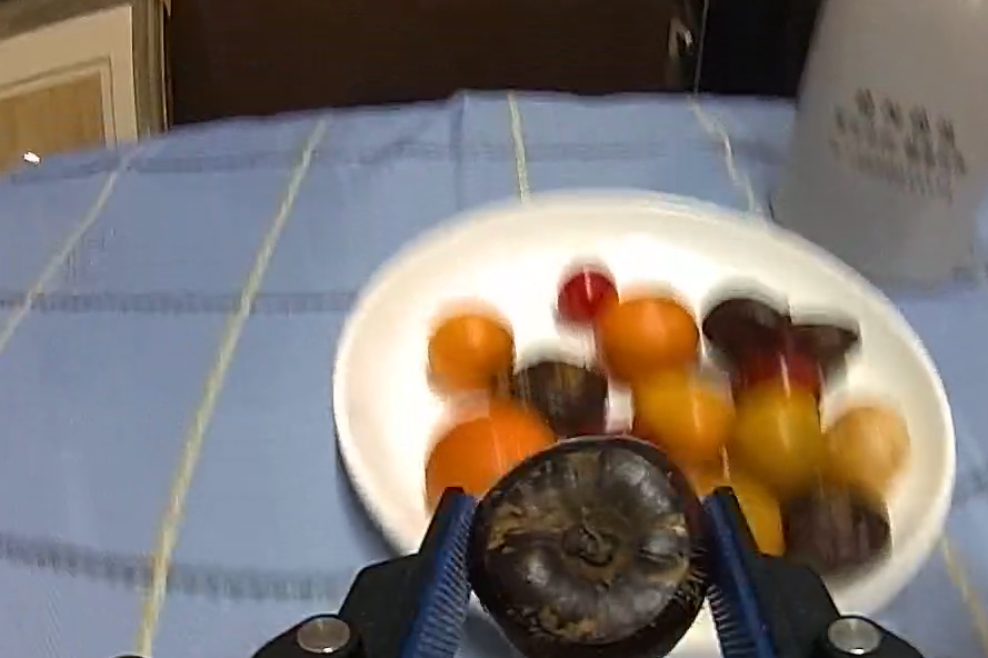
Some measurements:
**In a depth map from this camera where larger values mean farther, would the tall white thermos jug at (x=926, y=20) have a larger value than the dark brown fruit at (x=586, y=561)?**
yes

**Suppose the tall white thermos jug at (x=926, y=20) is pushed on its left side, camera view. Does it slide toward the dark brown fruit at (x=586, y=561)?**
no

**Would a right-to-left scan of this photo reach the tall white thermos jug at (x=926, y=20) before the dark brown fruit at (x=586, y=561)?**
yes

